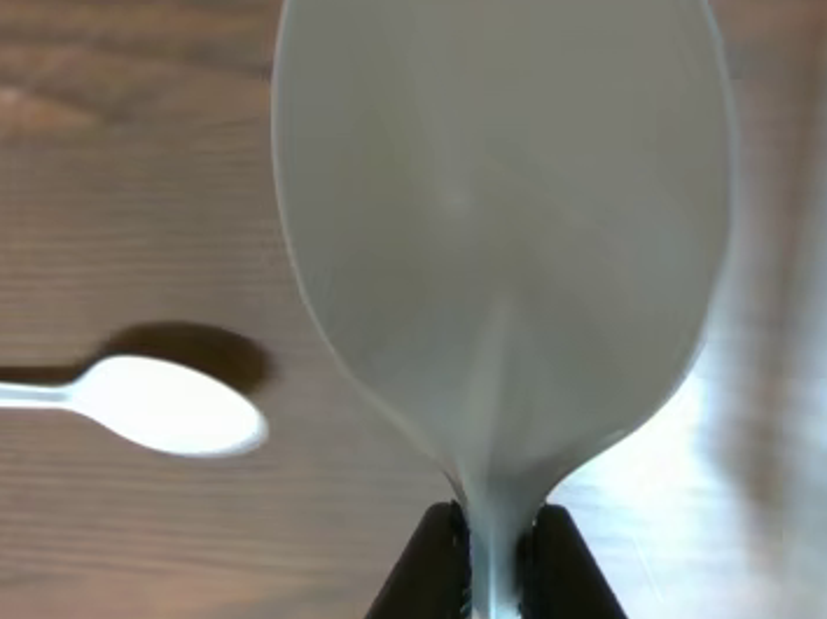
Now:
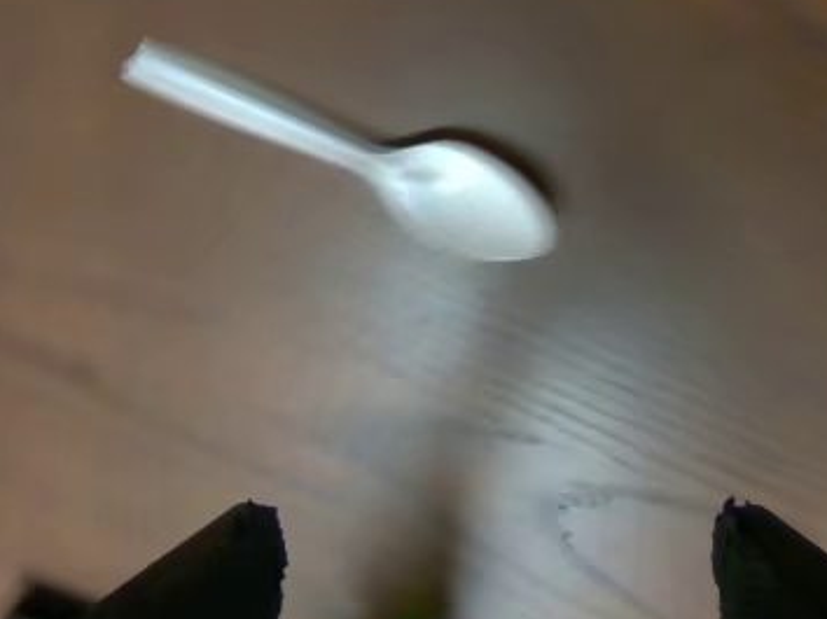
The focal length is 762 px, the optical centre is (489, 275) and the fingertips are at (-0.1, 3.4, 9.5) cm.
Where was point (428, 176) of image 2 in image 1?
[114, 395]
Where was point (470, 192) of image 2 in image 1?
[164, 404]
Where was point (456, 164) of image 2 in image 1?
[135, 382]
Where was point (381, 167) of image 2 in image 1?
[76, 398]
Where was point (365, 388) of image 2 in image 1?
[206, 588]
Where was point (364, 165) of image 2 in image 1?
[61, 401]
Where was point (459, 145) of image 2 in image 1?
[124, 359]
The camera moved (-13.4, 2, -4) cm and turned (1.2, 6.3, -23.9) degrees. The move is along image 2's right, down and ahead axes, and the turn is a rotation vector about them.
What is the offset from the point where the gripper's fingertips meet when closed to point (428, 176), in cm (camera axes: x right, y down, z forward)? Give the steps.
Match in image 1: (114, 395)
Lens distortion: small
Corrected for the turn = (114, 395) rotated by (-1.2, -6.3, 23.9) degrees = (-16, 228)
Disparity in x = -16 - 428 = -444 px
Pixels from centre = -16 - 489 = -505 px
Depth = (focal length * move right - pixels from centre * move ahead) / disparity = (762 * (-13.4) - (-505) * (-4)) / (-444) = (-10210.8 - 2020) / (-444) = -12230.8 / (-444) = 27.5 cm
Right of the camera = (x - centre x) * depth / focal length = (428 - 489) * 27.5 / 762 = -2.2 cm
Down from the camera = (y - centre y) * depth / focal length = (176 - 275) * 27.5 / 762 = -3.6 cm
Offset = (right, down, depth) - fingertips = (-2.2, -3.6, 27.5) - (-0.1, 3.4, 9.5) = (-2.1, -7.0, 18.0) cm
Is that point where the fingertips would close? no
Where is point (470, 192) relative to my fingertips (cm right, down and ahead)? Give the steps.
Match in image 1: (164, 404)
Lens distortion: small
Corrected for the turn = (164, 404) rotated by (-1.2, -6.3, 23.9) degrees = (31, 258)
Disparity in x = 31 - 470 = -439 px
Pixels from centre = 31 - 489 = -458 px
Depth = (focal length * move right - pixels from centre * move ahead) / disparity = (762 * (-13.4) - (-458) * (-4)) / (-439) = (-10210.8 - 1832) / (-439) = -12042.8 / (-439) = 27.4 cm
Right of the camera = (x - centre x) * depth / focal length = (470 - 489) * 27.4 / 762 = -0.7 cm
Down from the camera = (y - centre y) * depth / focal length = (192 - 275) * 27.4 / 762 = -3.0 cm
Offset = (right, down, depth) - fingertips = (-0.7, -3.0, 27.4) - (-0.1, 3.4, 9.5) = (-0.6, -6.4, 17.9) cm
Is that point where the fingertips would close? no
